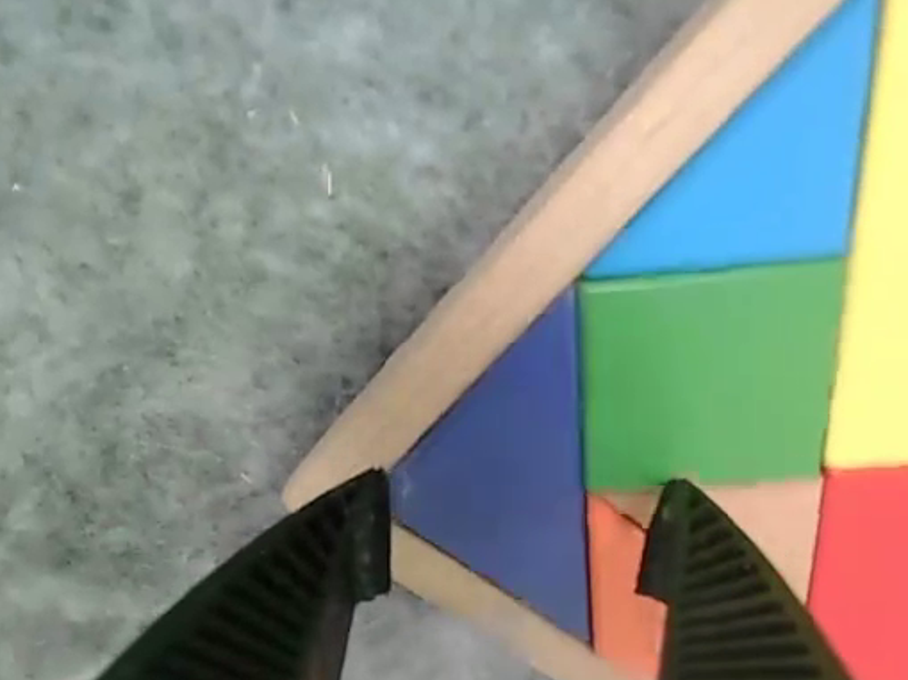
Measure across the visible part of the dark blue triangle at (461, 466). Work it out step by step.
True span ≈ 3.1 cm
Opposite edges: (397, 469), (580, 463)
Apparent span = √((580 - 397)² + (469 - 463)²) = 183 px
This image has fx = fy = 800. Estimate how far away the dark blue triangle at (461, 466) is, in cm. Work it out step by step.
Depth = focal length × true span / apparent span = 800 × 3.1 / 183 = 13.6 cm
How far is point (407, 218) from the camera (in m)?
0.12
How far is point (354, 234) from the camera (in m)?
0.12
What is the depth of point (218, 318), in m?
0.13
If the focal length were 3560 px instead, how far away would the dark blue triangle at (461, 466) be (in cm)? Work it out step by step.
Depth = focal length × true span / apparent span = 3560 × 3.1 / 183 = 60.3 cm
